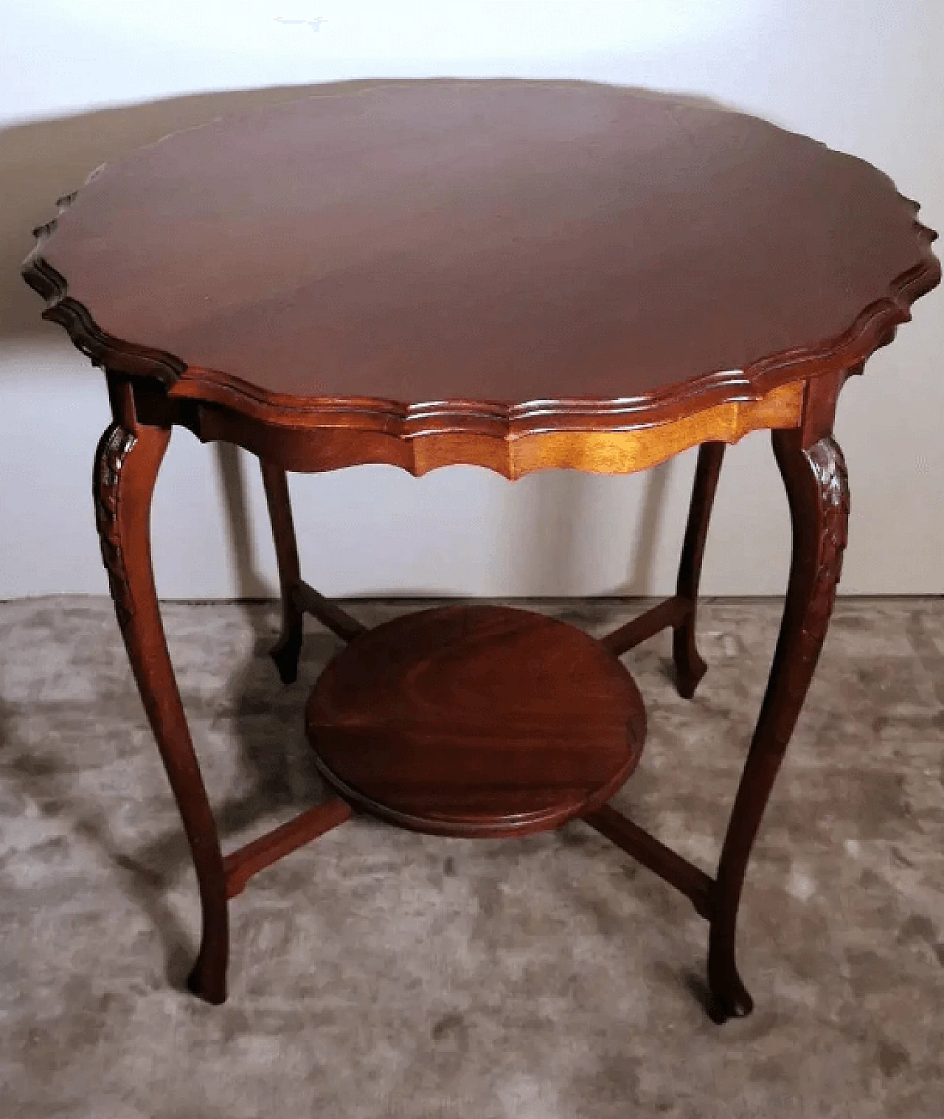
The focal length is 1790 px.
The photo places the table leg at [784, 681] at a depth of 1.62 m.
